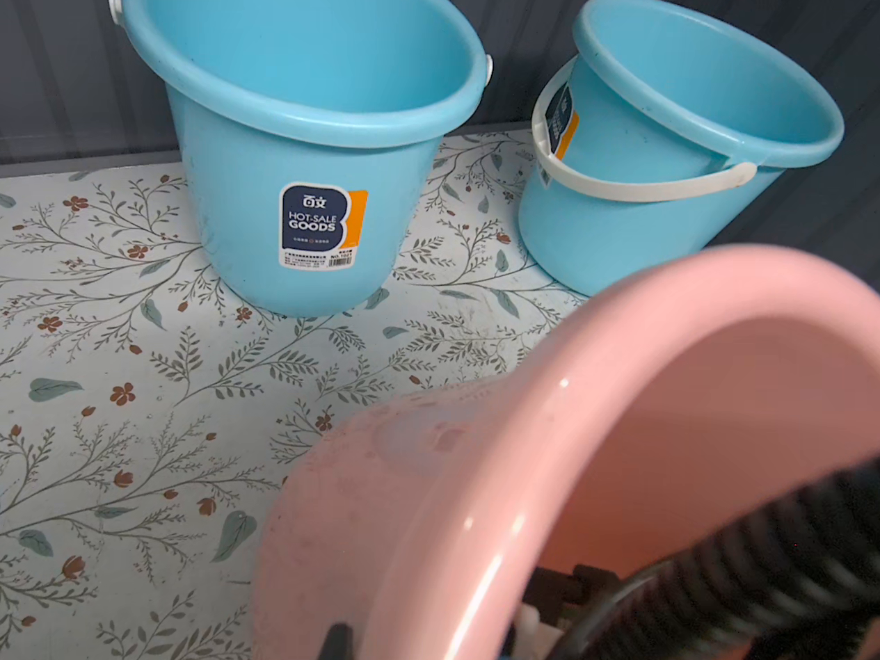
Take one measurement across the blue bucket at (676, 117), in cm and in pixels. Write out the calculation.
Real size ≈ 19.5 cm
Opposite edges: (536, 102), (748, 203)
Apparent size = √((748 - 536)² + (203 - 102)²) = 235 px
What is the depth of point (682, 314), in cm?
7.2
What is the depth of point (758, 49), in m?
0.404
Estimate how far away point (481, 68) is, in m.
0.281
